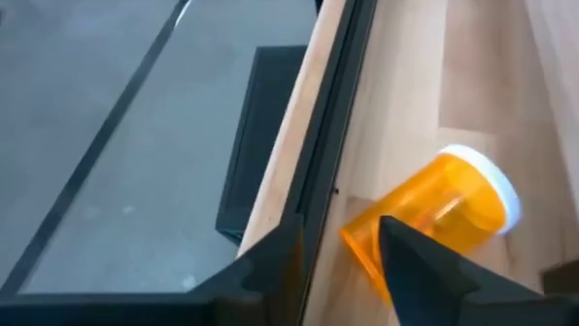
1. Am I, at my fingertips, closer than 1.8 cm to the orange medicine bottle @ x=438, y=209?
no
